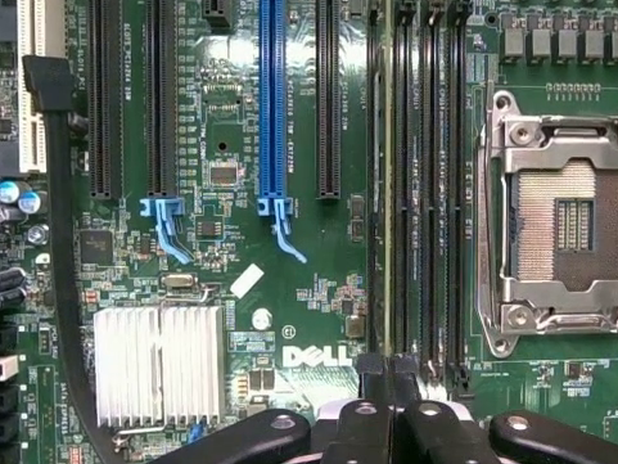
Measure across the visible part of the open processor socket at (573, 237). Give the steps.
Real span ~ 8.2 cm
Edge pixels: (573, 117), (573, 332)
Span in the image = 332 - 117 = 215 px
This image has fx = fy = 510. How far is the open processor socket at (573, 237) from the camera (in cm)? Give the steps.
Distance = focal length * real span / span in the image = 510 * 8.2 / 215 = 19.5 cm
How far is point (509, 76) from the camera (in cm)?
19.5
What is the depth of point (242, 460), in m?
0.087
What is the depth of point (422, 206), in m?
0.193
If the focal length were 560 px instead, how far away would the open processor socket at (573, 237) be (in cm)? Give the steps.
Distance = focal length * real span / span in the image = 560 * 8.2 / 215 = 21.4 cm
